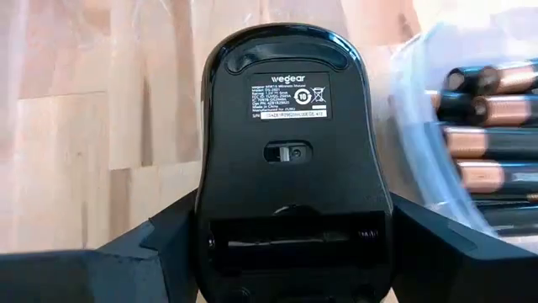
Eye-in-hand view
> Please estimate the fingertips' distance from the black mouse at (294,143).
1.4 inches
